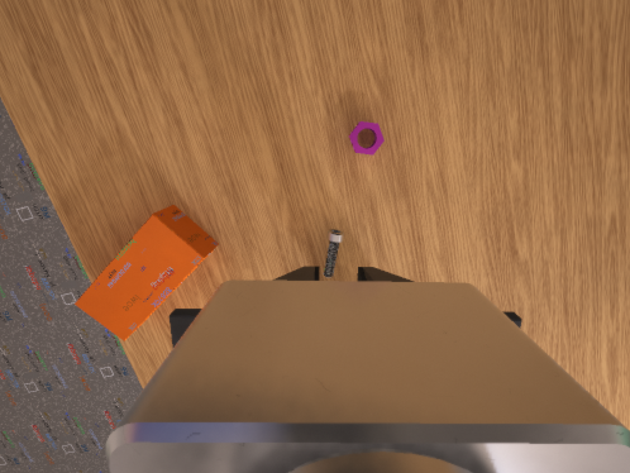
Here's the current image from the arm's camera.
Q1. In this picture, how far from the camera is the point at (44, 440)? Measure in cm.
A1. approx. 127.9 centimetres

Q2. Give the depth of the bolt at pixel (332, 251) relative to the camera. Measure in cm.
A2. approx. 28.4 centimetres

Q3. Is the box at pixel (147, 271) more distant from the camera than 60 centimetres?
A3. no

